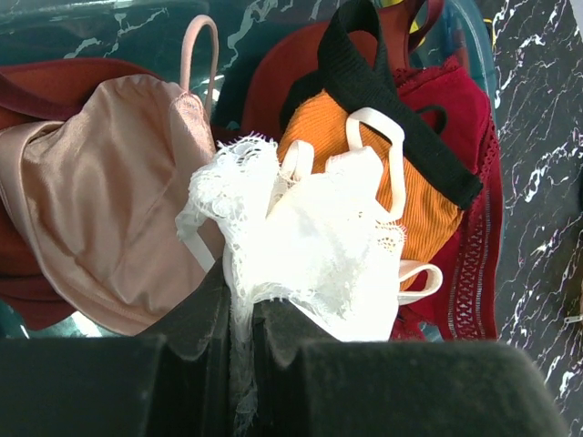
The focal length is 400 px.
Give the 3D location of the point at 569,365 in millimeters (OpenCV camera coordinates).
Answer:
(401, 213, 610)

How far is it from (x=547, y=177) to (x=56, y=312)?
548 millimetres

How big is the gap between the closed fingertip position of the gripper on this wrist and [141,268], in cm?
8.9

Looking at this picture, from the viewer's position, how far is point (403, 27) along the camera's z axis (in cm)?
26.4

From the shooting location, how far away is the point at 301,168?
15.4 centimetres

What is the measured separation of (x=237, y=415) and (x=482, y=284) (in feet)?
0.656

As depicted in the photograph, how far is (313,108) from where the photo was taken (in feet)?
0.589

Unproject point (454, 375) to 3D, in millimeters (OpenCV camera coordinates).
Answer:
(13, 13, 33)

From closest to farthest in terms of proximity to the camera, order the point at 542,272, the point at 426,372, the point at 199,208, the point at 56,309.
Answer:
the point at 426,372 < the point at 199,208 < the point at 56,309 < the point at 542,272

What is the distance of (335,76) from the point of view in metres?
0.181

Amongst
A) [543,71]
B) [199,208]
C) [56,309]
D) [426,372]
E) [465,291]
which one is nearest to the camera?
[426,372]

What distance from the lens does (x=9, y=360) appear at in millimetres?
30

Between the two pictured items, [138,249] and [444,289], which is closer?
[138,249]

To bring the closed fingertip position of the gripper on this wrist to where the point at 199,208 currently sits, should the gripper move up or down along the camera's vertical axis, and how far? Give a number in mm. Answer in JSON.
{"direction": "up", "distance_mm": 22}

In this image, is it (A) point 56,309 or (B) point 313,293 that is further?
(A) point 56,309

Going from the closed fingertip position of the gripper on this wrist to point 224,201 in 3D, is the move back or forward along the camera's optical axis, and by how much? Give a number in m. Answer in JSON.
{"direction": "back", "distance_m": 0.035}

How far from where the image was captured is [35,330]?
8.26 inches

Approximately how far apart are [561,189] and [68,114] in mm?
572

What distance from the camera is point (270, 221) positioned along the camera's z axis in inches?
4.84

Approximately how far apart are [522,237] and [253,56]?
0.398m

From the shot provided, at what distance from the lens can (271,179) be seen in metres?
0.123

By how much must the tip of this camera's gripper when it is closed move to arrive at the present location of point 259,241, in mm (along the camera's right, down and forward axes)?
(9, -12, -32)

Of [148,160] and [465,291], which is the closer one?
[148,160]

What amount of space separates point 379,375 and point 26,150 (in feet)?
0.614

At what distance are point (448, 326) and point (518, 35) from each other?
352 mm

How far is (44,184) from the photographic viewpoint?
0.555ft

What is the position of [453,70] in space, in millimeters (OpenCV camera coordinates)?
(80, -74, 207)
